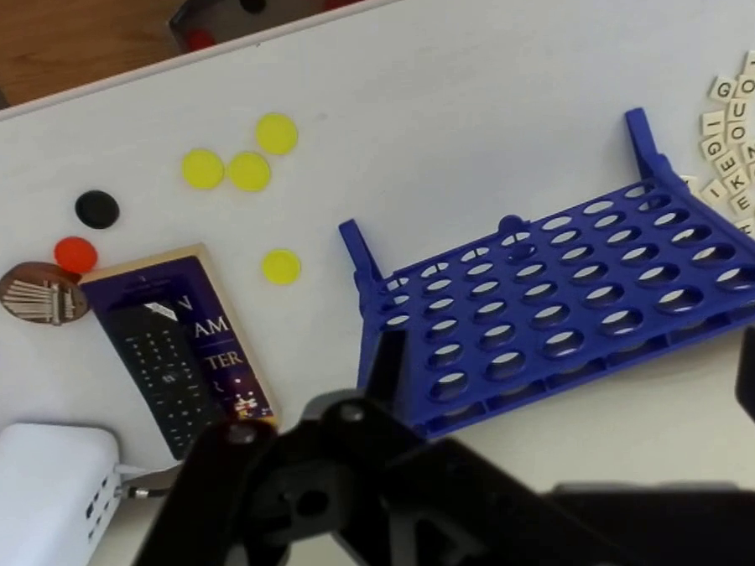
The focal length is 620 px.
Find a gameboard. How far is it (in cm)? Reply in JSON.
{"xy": [585, 318], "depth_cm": 36.2}
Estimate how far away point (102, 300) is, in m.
0.52
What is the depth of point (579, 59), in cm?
50.2
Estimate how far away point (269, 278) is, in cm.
55.5
